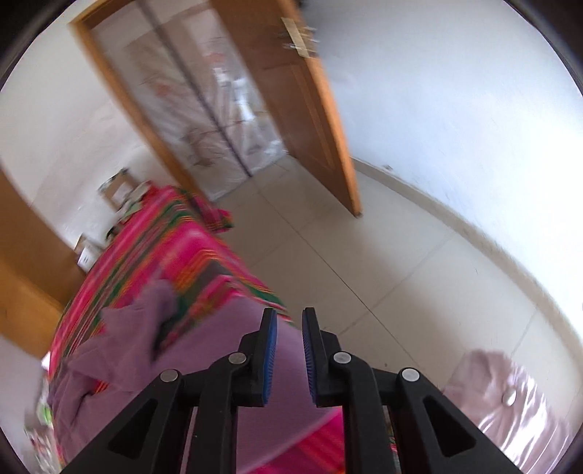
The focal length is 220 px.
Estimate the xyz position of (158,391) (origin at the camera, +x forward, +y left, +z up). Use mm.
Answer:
(55, 44, -45)

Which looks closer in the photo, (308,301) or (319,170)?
(308,301)

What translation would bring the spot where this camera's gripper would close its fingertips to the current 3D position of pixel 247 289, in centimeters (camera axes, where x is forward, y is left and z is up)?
(12.2, 4.9, -0.2)

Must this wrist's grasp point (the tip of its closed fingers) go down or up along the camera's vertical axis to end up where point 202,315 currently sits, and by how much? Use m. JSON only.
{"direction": "down", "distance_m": 0.029}

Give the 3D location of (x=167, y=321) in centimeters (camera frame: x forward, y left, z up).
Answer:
(23.6, 15.0, -8.0)

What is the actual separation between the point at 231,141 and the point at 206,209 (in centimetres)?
118.4

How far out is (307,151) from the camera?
1.270m

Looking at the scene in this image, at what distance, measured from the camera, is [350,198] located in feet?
3.482

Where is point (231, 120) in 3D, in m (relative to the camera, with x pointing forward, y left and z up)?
(1.470, 0.456, 1.056)

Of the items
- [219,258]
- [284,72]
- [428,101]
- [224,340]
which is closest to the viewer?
[224,340]

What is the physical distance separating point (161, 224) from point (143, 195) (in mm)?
891

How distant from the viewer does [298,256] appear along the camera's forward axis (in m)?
1.128

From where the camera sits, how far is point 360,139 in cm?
114.7

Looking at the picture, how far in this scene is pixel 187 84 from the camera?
1.119m

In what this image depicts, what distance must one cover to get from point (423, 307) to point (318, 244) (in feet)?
1.965

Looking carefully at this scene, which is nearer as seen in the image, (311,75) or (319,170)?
(311,75)

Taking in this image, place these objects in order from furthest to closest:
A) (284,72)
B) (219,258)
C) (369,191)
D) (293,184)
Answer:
(293,184), (369,191), (284,72), (219,258)

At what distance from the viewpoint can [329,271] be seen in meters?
1.011

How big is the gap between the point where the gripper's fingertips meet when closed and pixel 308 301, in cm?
85.5

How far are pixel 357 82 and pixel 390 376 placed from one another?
1.178m

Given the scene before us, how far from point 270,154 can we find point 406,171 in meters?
1.207

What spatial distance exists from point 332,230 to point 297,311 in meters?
0.458

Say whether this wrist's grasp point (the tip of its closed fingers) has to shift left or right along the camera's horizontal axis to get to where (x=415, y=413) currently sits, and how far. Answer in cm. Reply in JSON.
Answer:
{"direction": "right", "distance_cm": 3.5}

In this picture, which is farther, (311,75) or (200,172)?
(200,172)

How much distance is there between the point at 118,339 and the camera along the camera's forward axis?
0.208 meters

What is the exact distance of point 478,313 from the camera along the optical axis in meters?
0.622

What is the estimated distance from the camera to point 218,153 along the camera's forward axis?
157.7 cm
